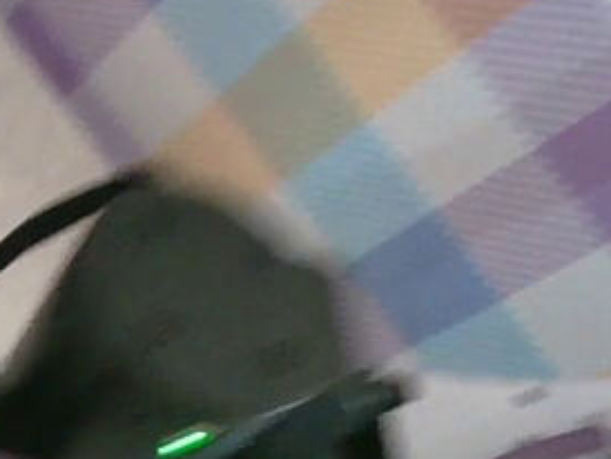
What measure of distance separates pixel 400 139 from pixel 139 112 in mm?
223

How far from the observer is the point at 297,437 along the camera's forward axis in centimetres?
19.5

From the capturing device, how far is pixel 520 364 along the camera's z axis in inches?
28.46

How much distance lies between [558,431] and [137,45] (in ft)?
1.82

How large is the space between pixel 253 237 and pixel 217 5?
21.18 inches

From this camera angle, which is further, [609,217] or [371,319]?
[371,319]

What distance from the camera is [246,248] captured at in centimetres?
19.0

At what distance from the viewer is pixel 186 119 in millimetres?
738

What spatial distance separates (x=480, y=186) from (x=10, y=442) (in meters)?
0.54

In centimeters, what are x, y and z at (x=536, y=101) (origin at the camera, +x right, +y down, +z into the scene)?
(15.7, -8.8, 65.3)

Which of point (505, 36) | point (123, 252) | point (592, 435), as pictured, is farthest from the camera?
point (505, 36)

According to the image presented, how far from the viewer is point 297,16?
683 millimetres

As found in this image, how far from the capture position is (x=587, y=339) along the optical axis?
2.297 ft

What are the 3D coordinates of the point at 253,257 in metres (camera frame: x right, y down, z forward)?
(-0.012, 0.006, 0.189)

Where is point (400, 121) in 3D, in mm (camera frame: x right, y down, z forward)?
(68, -80, 687)

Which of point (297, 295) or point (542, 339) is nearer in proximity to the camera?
point (297, 295)

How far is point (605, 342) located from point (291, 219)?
0.26m

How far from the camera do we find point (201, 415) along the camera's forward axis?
15.9 cm

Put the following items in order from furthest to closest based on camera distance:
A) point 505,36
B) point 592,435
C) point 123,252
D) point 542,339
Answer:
point 542,339, point 505,36, point 592,435, point 123,252

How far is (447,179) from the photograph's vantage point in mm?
691

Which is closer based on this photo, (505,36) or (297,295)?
(297,295)

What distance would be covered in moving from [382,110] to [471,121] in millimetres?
65

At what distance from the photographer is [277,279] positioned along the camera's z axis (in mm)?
190
